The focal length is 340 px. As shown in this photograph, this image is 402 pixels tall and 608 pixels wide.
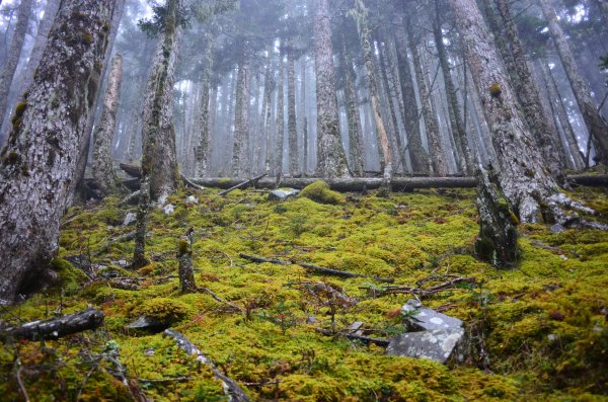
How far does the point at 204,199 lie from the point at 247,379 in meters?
7.90

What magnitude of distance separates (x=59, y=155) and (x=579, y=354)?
5.05 m

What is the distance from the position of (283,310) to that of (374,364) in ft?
3.99

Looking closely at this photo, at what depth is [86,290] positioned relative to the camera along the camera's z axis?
374 centimetres

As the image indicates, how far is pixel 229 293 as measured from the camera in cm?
370

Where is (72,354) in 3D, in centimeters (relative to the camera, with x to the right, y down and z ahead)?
(-124, 82, 180)

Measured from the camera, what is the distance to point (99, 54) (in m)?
4.46

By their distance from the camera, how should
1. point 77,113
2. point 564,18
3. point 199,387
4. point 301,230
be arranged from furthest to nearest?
point 564,18, point 301,230, point 77,113, point 199,387

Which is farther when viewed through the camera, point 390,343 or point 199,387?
point 390,343

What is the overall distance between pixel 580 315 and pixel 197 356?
8.31ft

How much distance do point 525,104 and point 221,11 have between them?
551 inches

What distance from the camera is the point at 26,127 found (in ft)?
12.5

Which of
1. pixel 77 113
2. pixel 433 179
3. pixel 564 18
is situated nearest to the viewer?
pixel 77 113

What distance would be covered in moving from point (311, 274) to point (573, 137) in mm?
17158

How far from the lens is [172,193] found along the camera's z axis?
944 cm

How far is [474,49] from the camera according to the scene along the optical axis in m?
8.32

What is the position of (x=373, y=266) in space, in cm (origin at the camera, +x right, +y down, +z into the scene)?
(98, 93, 478)

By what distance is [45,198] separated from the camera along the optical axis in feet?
12.3

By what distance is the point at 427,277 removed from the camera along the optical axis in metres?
4.02

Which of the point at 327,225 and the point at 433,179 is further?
the point at 433,179

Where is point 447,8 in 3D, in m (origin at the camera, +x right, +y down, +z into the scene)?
(7.01, -9.42, 16.52)

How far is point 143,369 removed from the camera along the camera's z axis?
201 cm

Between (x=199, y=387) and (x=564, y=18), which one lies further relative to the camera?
(x=564, y=18)
